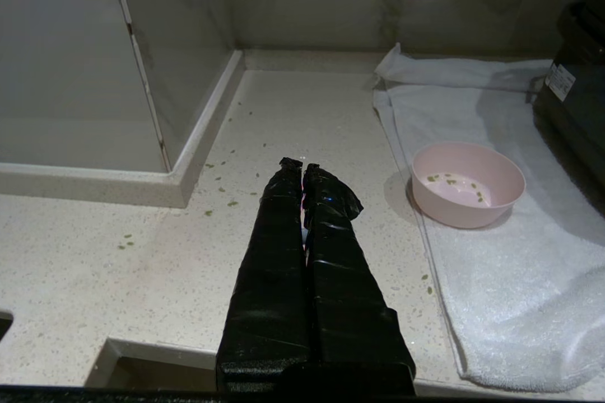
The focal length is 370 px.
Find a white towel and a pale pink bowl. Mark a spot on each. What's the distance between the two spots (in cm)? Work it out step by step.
White towel: pixel (528, 270), depth ≈ 37.0 cm
Pale pink bowl: pixel (468, 181), depth ≈ 46.7 cm
Offset in the image plane ≈ 9.9 cm
Depth offset = 46.7 − 37.0 = 9.7 cm
Straight-line distance = √(offset in the image plane² + depth offset²) = √(9.9² + 9.7²) = 13.9 cm
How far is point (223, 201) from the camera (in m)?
0.467
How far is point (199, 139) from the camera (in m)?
0.504
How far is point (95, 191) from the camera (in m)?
0.460
